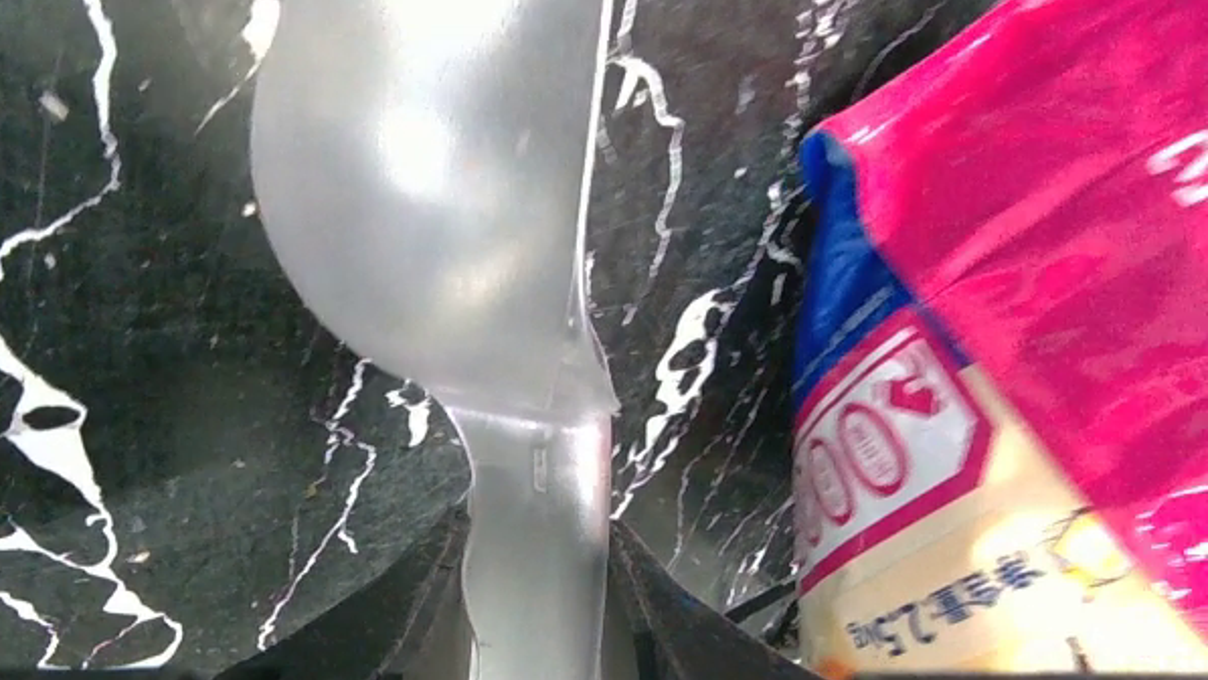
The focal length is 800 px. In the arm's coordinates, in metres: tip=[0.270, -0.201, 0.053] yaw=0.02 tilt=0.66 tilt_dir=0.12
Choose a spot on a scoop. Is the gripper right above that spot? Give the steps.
Scoop: pixel (427, 96)
Spot straight below the gripper: (423, 412)
Offset right in the image: about 0.004 m
Offset up in the image: about 0.071 m
Image right, in the arm's axes = (cos(yaw), sin(yaw)) = (cos(0.02), sin(0.02)) = (1.000, 0.020)
Image up, in the arm's axes = (-sin(yaw), cos(yaw)) = (-0.020, 1.000)
Move = offset right * image right + offset up * image up = 0.004 * (1.000, 0.020) + 0.071 * (-0.020, 1.000) = (0.003, 0.071) m
Goal = tip + move = (0.270, -0.201) + (0.003, 0.071) = (0.273, -0.130) m
Length of the move = sqrt(0.003^2 + 0.071^2) = 0.071 m
Lined up (within 0.02 m)? 0.071 >= 0.02, so no
